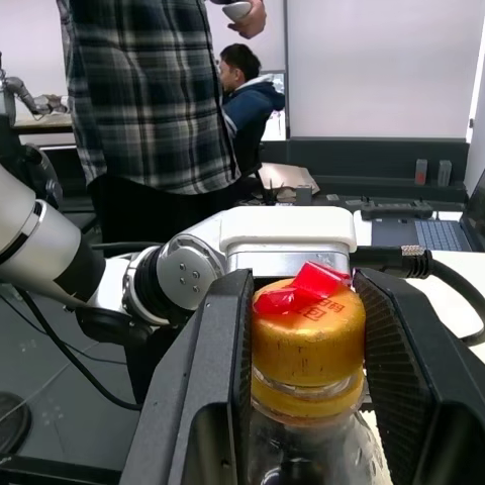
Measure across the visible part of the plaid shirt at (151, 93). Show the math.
True span ≈ 28.9 cm
Endpoints: (70, 105), (220, 83)
Apparent span = √((220 - 70)² + (105 - 83)²) = 152 px
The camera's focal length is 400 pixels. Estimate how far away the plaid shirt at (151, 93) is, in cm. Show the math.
Distance from the camera = focal length · true span / apparent span = 400 · 28.9 / 152 = 76.1 cm
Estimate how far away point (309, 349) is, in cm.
8.3
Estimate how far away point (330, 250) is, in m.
0.126
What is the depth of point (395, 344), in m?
0.073
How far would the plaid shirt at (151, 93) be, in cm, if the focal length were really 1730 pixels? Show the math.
Distance from the camera = focal length · true span / apparent span = 1730 · 28.9 / 152 = 328.9 cm
